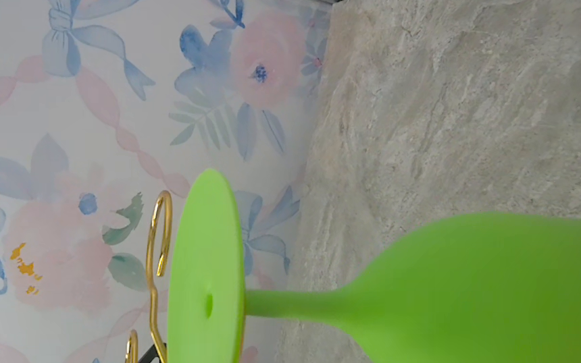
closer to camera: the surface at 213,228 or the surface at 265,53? It's the surface at 213,228.
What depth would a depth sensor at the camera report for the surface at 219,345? It's 11.3 cm away.
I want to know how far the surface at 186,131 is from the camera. 70.3 cm, roughly.
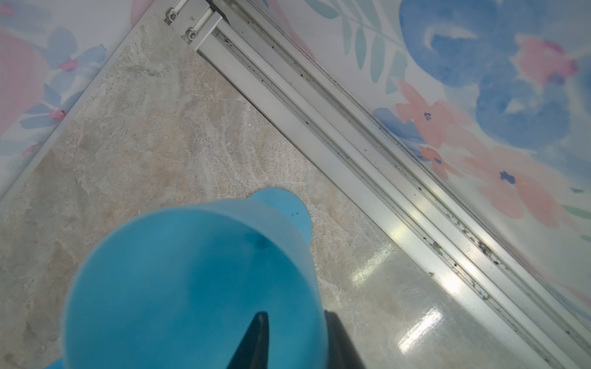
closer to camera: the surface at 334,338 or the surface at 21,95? It's the surface at 334,338.
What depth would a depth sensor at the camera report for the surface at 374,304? It's 23.6 cm away.
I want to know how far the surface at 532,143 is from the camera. 13.4 cm, roughly.
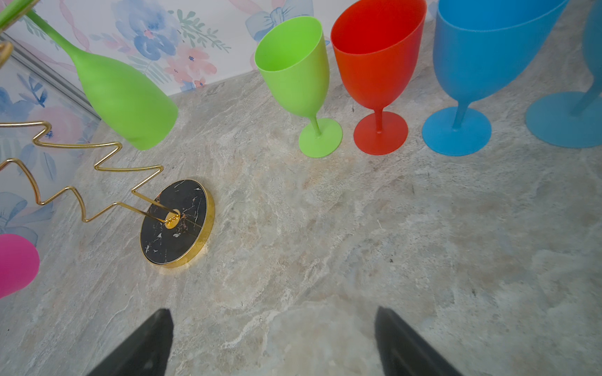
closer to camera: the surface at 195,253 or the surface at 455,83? It's the surface at 455,83.
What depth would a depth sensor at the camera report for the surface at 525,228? It's 27.9 cm away.
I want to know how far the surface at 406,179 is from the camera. 33.6 cm, roughly.
